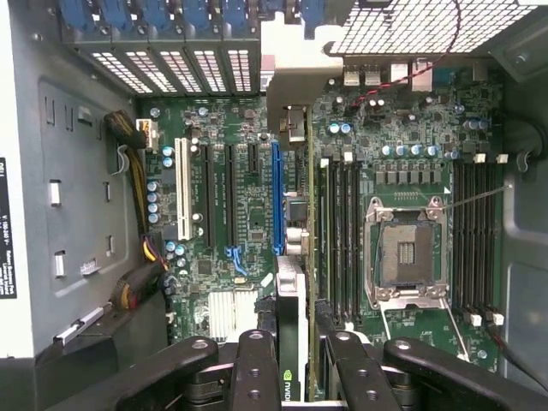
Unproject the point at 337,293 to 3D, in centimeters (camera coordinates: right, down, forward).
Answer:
(5.8, 7.5, 30.4)

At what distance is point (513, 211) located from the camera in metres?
0.302

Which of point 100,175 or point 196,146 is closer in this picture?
point 100,175

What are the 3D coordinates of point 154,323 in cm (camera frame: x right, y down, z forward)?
(-8.9, 8.6, 25.3)

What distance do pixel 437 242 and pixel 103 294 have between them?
279 mm

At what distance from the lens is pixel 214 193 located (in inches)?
11.68

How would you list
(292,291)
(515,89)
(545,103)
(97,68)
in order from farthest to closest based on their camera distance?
(515,89) > (545,103) > (97,68) > (292,291)

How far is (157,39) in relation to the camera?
7.26 inches

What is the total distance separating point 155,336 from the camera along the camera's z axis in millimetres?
253

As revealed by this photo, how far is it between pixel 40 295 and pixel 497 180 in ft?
1.164

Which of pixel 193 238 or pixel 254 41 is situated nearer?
pixel 254 41

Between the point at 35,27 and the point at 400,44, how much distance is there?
22.7cm

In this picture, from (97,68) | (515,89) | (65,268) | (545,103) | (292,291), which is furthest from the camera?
(515,89)

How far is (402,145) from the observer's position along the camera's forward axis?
11.85 inches

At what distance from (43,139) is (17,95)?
0.078 ft

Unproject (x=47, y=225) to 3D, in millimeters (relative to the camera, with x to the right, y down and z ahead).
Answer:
(-115, 8, 170)

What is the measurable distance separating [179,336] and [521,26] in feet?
1.147

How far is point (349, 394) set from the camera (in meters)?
0.075

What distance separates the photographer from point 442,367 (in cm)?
8.7

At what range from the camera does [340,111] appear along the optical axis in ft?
0.976

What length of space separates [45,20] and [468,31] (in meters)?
0.255

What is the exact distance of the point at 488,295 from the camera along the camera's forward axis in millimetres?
306

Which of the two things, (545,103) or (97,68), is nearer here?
(97,68)
